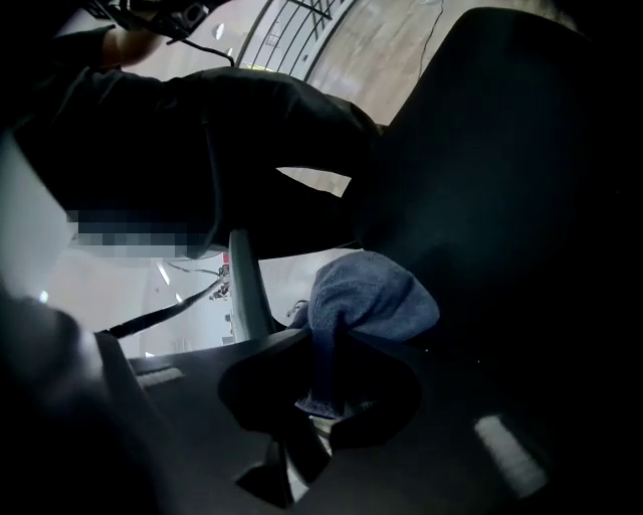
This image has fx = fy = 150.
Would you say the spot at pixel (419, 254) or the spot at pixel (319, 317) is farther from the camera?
the spot at pixel (419, 254)
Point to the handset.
not in this picture
